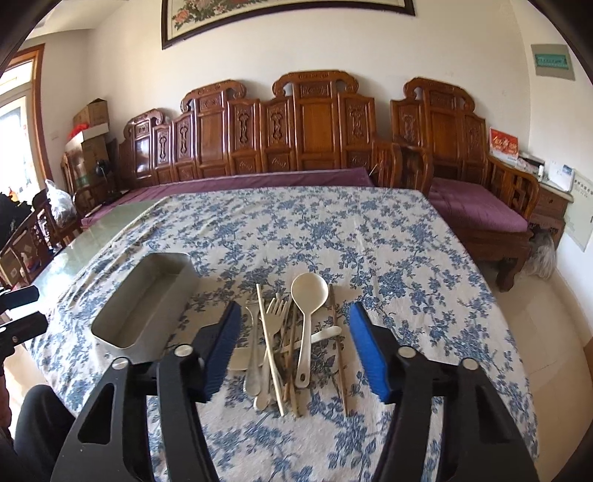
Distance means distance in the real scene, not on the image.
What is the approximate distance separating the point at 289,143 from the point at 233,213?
2.851ft

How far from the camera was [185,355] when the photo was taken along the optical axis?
0.070 m

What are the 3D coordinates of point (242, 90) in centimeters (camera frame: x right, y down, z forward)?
(-33.8, -103.0, 118.4)

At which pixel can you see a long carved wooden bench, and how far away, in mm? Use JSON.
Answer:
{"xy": [311, 129], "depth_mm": 1226}

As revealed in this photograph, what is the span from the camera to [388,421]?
0.176 m

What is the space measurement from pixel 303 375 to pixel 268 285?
0.172 m

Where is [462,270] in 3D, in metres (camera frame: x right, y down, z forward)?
(0.323, 0.038, 0.353)

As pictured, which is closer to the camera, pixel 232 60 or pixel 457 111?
pixel 457 111

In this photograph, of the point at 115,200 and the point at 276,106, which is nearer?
the point at 276,106

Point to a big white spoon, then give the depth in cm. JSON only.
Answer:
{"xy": [307, 296], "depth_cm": 33.4}

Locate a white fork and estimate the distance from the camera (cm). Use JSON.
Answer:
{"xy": [275, 311], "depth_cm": 32.1}

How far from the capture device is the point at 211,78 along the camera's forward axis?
3.845 ft

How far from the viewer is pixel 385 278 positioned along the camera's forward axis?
1.192 ft

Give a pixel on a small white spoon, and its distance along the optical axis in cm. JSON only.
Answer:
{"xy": [326, 333], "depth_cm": 27.0}

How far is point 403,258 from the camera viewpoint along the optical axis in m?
0.400

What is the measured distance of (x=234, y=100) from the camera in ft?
3.999

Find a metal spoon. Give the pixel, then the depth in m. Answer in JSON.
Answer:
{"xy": [252, 367], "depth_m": 0.251}

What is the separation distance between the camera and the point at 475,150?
3.346 ft

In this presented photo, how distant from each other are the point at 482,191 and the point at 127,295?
60.88 inches

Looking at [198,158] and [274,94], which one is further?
[198,158]

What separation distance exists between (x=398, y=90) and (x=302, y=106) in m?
0.624

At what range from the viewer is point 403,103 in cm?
105.0
